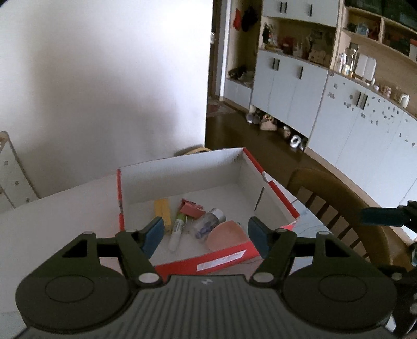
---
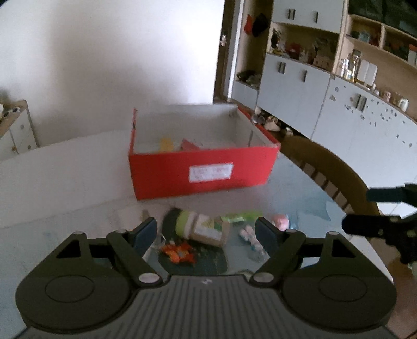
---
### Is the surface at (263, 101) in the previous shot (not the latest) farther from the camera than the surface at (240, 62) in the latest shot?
no

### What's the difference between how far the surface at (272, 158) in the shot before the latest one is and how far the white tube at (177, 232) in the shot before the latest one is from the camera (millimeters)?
1489 mm

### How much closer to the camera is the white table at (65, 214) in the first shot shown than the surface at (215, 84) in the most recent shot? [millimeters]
2536 mm

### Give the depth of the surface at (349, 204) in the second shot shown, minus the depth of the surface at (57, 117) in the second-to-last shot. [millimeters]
-308 mm

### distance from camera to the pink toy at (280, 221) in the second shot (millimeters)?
295 mm

